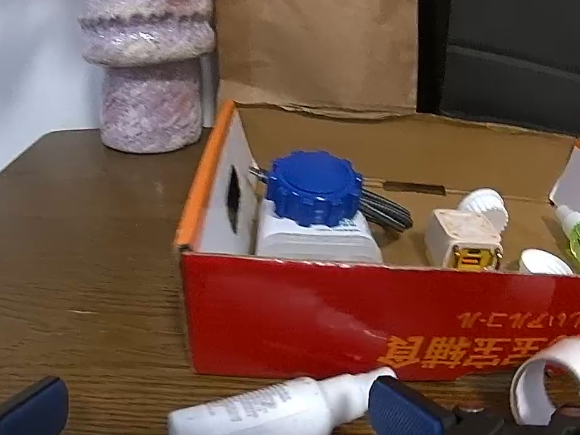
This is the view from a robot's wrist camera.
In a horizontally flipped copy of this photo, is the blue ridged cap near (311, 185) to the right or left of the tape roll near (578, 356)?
right
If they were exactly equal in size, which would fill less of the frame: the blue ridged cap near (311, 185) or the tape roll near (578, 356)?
the blue ridged cap
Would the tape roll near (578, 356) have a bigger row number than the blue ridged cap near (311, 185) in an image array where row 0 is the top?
yes
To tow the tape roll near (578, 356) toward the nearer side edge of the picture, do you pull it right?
yes
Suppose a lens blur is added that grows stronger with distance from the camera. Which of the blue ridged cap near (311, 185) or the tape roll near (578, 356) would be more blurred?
the blue ridged cap
